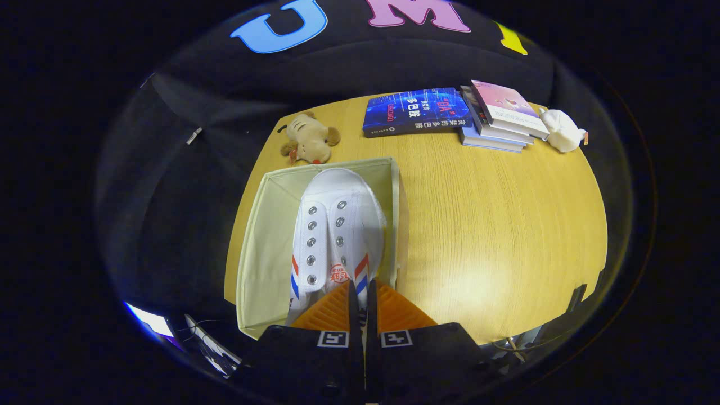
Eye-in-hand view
Seen from the camera, the plush dog @ column 309, row 138 lies at a depth of 0.44 m.
The distance between the camera and the open box @ column 264, row 235 comes out to 0.23 m.
The blue book @ column 413, row 112 lies at roughly 0.38 m from the camera.
Depth-wise, of point column 284, row 121 and point column 412, row 332, the nearer is point column 412, row 332.
Between point column 455, row 142 and point column 263, row 121, the one closer to the camera is point column 455, row 142.
